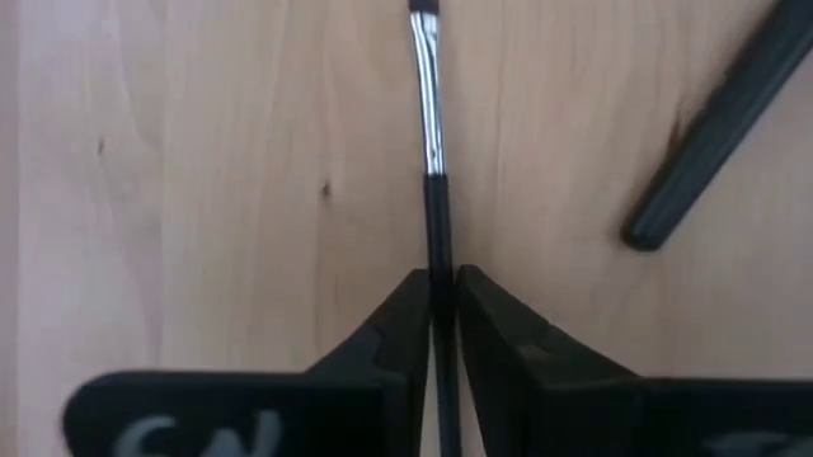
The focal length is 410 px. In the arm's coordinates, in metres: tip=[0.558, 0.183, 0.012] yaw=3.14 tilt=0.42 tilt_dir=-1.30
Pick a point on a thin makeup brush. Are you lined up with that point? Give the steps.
Thin makeup brush: at (447, 419)
Where the gripper would land: (445, 299)
Gap right in the image ≈ 0.001 m
Gap up in the image ≈ -0.028 m
Image right, in the arm's axes = (cos(yaw), sin(yaw)) = (cos(3.14), sin(3.14)) = (-1.000, 0.002)
Image up, in the arm's axes = (-sin(yaw), cos(yaw)) = (-0.002, -1.000)
Move = gap right * image right + gap up * image up = 0.001 * (-1.000, 0.002) + (-0.028) * (-0.002, -1.000) = (-0.001, 0.028) m
Target = tip + move = (0.558, 0.183) + (-0.001, 0.028) = (0.557, 0.211) m
Length of the move = sqrt((-0.001)^2 + 0.028^2) = 0.028 m
Lined up (within 0.02 m)? 0.028 >= 0.02, so no
